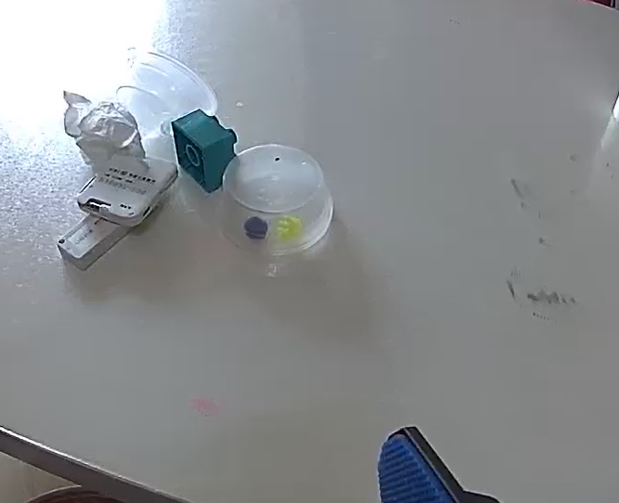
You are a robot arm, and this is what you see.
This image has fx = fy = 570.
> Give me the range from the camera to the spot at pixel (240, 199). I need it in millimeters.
292 mm
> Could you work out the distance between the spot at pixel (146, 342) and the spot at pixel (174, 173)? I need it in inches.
3.8 in
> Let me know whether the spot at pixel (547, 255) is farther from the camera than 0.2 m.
yes
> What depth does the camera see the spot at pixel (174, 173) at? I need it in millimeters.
293 mm
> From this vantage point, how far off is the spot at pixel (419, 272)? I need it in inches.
11.0 in
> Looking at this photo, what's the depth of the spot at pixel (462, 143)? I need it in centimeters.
34.5 cm
